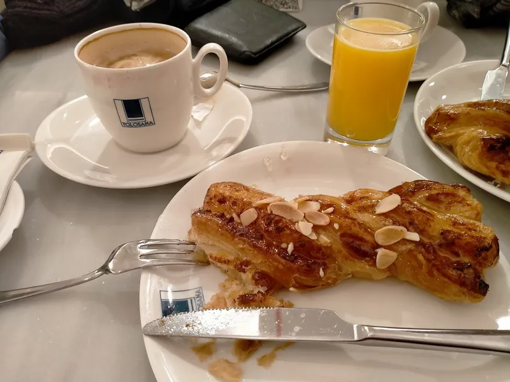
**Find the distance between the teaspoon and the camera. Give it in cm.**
38.2 cm.

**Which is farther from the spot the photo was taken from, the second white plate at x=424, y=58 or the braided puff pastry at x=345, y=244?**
The second white plate.

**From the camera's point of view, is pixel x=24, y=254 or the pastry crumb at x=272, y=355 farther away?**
Pixel x=24, y=254.

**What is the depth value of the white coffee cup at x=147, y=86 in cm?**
32.0 cm.

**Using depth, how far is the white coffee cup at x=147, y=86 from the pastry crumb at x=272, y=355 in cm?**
18.5 cm.

